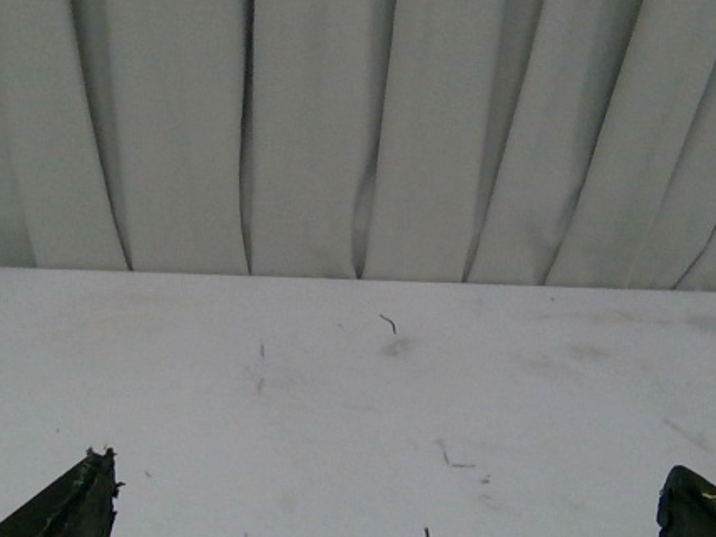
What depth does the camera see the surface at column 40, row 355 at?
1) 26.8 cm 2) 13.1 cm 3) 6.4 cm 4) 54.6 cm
4
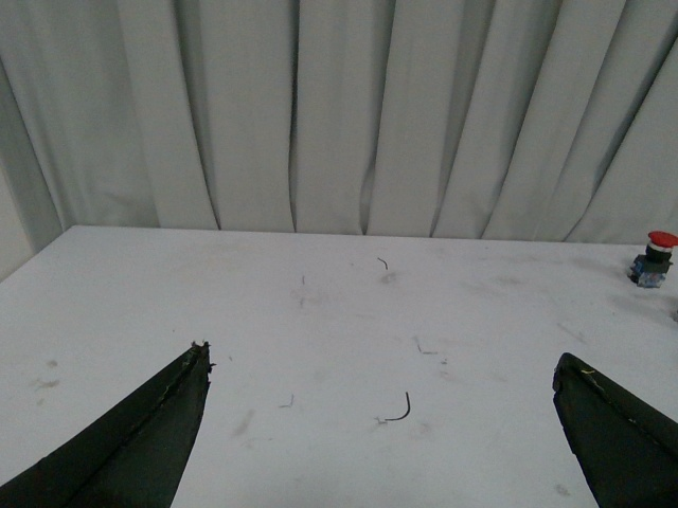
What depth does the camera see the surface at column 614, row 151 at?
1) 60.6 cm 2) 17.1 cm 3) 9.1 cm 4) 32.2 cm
1
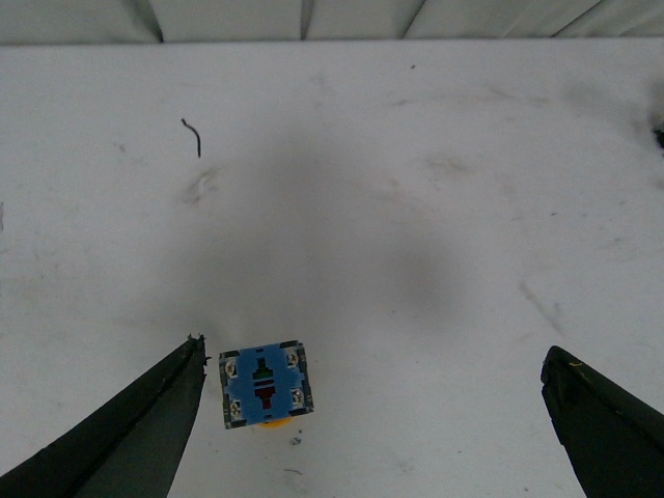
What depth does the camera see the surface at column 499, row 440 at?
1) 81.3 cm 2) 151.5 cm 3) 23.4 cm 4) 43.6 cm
3
